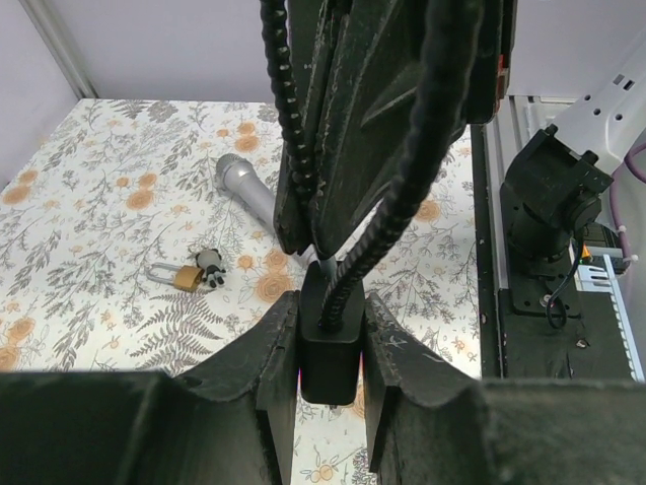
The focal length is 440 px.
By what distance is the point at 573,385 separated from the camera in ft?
0.109

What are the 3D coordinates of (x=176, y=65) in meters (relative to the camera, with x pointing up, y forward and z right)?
(0.312, 0.777, -0.257)

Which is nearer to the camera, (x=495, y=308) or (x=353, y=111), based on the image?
(x=353, y=111)

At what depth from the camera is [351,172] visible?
116mm

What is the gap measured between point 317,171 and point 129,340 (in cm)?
45.7

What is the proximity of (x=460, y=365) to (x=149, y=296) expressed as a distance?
36.6cm

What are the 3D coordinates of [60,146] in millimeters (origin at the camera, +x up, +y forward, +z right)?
(161, 742, -440)

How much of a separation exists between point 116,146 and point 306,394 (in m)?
0.715

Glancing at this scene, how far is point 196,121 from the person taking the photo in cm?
75.0

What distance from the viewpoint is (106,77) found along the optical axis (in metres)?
0.824

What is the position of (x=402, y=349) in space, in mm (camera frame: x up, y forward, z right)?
(-23, 93, 17)

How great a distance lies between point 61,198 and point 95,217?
0.266 feet

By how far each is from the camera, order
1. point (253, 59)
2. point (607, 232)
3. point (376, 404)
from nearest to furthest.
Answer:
point (376, 404), point (607, 232), point (253, 59)

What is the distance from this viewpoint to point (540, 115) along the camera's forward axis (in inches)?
26.57

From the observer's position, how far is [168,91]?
82.3 centimetres

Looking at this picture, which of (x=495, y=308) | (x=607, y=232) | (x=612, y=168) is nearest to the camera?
(x=612, y=168)

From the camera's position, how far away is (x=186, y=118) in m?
0.759

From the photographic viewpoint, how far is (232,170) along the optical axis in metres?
0.594

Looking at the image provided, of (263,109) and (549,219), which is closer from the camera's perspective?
(549,219)

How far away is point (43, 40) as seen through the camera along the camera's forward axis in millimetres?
754

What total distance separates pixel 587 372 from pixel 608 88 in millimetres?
266

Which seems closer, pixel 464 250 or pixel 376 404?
pixel 376 404

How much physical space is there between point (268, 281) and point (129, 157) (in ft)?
1.153
